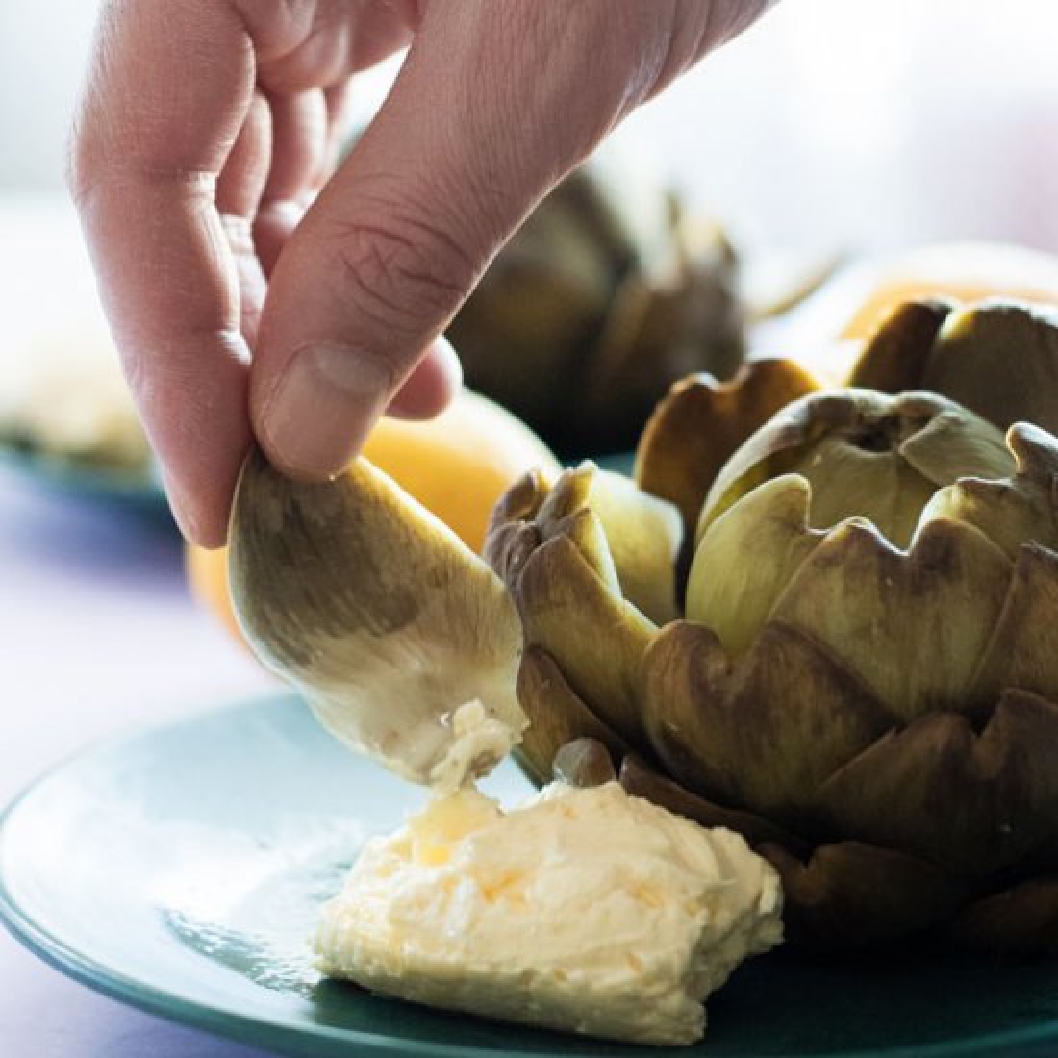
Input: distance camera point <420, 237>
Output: 43.5 cm.
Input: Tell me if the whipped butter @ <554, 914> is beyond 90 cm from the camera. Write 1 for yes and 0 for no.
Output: 0
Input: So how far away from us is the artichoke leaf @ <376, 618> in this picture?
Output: 43.2 cm.
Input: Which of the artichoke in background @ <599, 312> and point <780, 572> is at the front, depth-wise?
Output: Point <780, 572>.
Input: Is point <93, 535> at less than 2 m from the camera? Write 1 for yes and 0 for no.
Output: 1
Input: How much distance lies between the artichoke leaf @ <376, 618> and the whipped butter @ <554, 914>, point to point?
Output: 4.9 cm.
